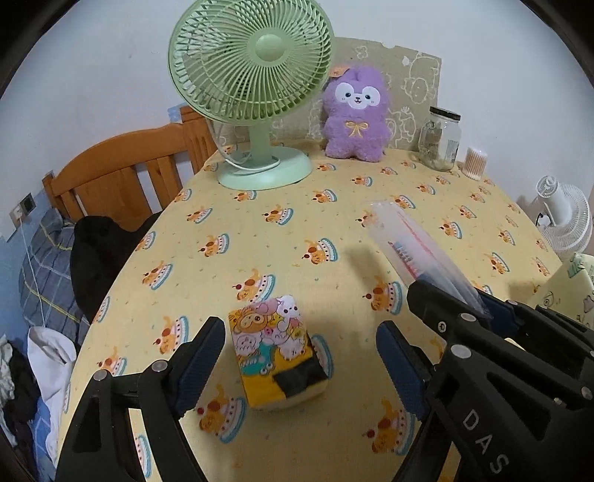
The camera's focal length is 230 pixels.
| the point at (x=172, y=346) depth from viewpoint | 15.9 cm |
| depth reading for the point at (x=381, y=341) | 10.1 cm |
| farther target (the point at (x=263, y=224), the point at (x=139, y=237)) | the point at (x=139, y=237) |
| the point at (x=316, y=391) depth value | 12.8 cm |
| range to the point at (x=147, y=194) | 60.0 cm |
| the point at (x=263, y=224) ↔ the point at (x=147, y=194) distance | 58.0 cm |
